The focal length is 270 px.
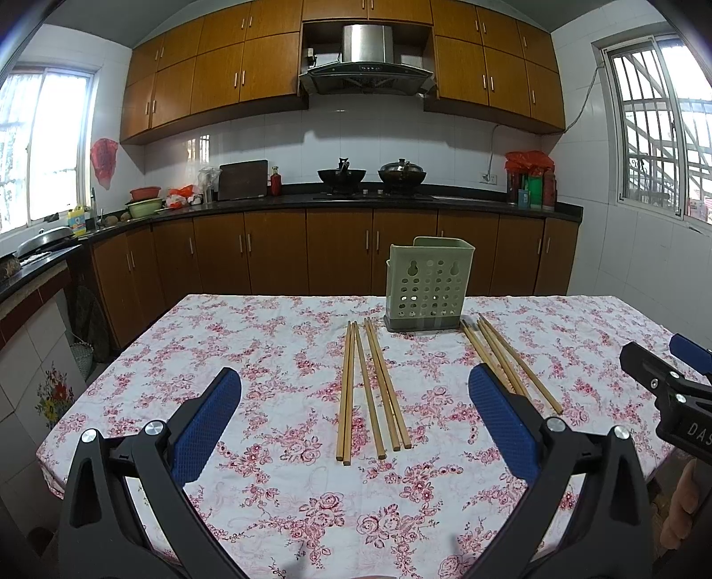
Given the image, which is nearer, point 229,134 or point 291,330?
point 291,330

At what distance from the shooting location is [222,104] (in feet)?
4.597

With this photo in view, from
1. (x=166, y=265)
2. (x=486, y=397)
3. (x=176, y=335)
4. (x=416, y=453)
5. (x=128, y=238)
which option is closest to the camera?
(x=486, y=397)

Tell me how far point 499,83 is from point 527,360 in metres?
1.994

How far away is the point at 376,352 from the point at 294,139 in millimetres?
1985

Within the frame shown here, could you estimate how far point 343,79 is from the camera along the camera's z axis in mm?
1422

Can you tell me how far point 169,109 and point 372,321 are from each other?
219.3cm

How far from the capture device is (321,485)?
193mm

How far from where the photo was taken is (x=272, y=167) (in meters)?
1.922

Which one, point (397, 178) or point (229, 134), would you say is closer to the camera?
point (397, 178)

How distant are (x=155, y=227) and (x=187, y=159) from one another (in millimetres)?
789

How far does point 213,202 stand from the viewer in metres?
1.870

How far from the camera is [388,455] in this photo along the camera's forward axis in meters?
0.225

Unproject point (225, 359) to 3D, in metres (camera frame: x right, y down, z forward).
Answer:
(-0.188, 0.102, 0.357)

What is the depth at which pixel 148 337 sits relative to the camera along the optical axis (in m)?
0.384

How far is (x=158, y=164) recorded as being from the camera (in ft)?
6.101

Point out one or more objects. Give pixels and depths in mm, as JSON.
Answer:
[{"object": "green perforated holder", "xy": [427, 285], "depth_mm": 416}, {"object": "floral-clothed table", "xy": [275, 490], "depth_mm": 183}]

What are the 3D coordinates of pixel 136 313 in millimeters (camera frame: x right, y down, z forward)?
(-1448, 162, 1393)
